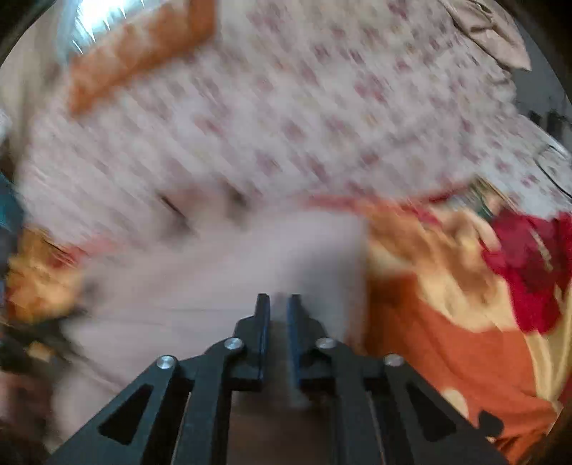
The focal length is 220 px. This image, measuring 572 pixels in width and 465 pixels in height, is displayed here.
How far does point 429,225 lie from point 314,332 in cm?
19.2

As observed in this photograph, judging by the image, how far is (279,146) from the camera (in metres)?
0.285

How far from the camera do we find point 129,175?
1.032 ft

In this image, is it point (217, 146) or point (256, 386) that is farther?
point (217, 146)

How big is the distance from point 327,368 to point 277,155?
0.275 metres

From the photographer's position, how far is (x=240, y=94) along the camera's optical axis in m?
0.285

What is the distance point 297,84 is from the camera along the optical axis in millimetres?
273

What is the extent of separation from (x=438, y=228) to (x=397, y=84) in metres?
0.249

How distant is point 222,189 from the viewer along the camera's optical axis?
30.5cm

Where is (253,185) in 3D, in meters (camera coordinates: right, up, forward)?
(-0.032, 0.083, 0.301)

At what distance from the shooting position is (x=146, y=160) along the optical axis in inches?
12.08

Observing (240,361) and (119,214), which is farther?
(119,214)

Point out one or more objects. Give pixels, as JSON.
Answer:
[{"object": "red cloth", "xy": [536, 258]}]

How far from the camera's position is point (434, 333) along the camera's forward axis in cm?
12.9

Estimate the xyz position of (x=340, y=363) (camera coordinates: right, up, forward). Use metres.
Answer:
(0.022, -0.042, 0.067)

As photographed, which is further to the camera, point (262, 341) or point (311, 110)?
point (311, 110)

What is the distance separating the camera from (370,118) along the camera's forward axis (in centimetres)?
26.1

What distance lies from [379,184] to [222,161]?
232 millimetres
